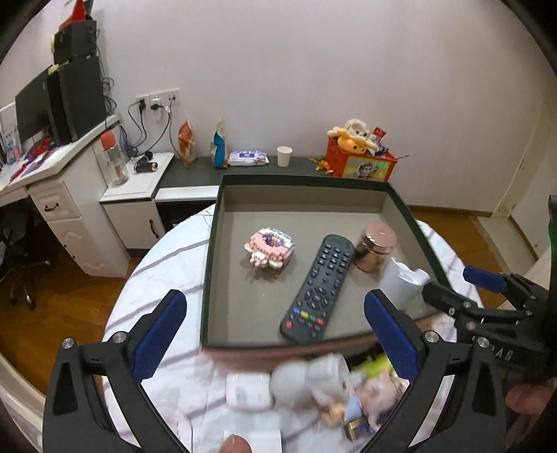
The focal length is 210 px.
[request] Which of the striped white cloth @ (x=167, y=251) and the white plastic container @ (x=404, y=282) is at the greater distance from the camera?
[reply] The striped white cloth.
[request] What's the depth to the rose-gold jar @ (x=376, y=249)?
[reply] 236 millimeters.
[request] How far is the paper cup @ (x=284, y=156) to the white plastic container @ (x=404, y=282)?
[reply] 911 millimeters.
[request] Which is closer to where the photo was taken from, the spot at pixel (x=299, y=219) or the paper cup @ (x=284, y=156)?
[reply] The spot at pixel (x=299, y=219).
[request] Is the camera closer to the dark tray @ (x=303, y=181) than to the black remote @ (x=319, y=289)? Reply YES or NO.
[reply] NO.
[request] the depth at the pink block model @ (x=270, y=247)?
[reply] 249 millimeters.
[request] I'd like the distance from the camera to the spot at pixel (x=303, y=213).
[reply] 339 millimeters.
